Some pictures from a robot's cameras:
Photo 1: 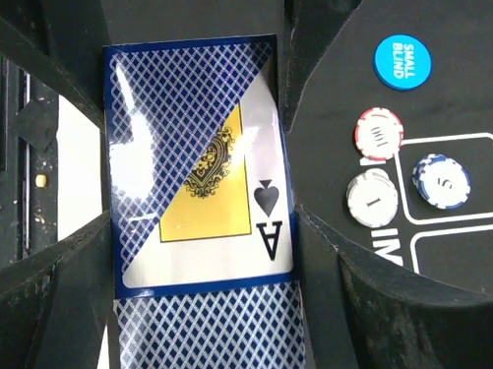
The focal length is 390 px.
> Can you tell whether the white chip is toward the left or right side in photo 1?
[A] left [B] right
B
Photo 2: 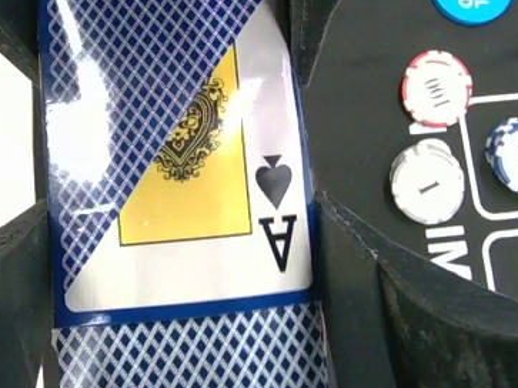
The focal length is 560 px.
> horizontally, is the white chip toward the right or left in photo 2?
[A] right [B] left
A
